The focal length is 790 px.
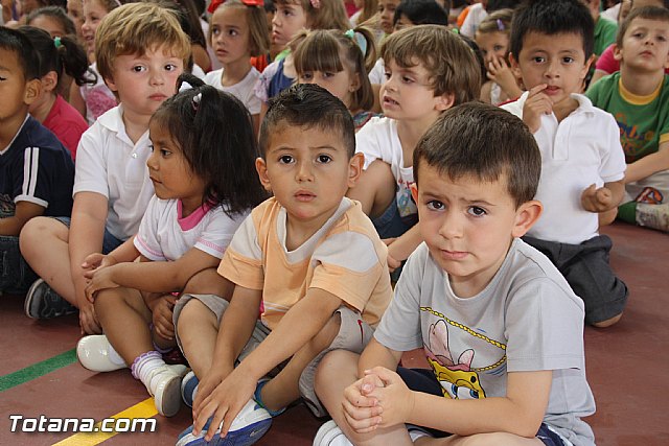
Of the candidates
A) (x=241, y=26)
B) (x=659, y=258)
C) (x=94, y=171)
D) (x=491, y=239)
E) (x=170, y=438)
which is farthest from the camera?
(x=241, y=26)

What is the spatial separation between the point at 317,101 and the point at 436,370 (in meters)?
0.60

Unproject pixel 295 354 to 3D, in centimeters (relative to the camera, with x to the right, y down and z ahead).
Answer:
(-8, 26, 159)

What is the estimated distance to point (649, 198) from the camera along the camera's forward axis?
3.00 metres

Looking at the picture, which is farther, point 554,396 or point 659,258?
point 659,258

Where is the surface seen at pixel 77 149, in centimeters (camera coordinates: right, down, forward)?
(-74, -21, 229)

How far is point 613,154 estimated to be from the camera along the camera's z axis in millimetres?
2328

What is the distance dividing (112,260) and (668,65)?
7.12 ft

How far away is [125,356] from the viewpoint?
72.6 inches

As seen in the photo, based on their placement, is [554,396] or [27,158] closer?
[554,396]

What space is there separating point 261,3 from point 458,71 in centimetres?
170

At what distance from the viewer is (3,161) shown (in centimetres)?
230

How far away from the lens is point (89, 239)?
85.1 inches

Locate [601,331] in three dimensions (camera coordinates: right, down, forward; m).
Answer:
(0.72, 0.29, 2.14)

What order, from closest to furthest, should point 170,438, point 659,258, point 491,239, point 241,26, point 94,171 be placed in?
point 491,239 → point 170,438 → point 94,171 → point 659,258 → point 241,26

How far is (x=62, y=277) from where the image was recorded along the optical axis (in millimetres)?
2158

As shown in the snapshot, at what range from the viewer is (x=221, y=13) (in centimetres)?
369

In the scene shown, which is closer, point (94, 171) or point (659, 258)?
point (94, 171)

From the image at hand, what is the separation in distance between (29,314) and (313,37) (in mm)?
1332

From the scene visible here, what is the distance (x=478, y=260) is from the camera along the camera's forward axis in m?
1.26

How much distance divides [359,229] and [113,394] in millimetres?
677

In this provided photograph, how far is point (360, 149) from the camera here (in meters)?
2.37

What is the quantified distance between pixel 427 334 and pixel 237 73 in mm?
2522
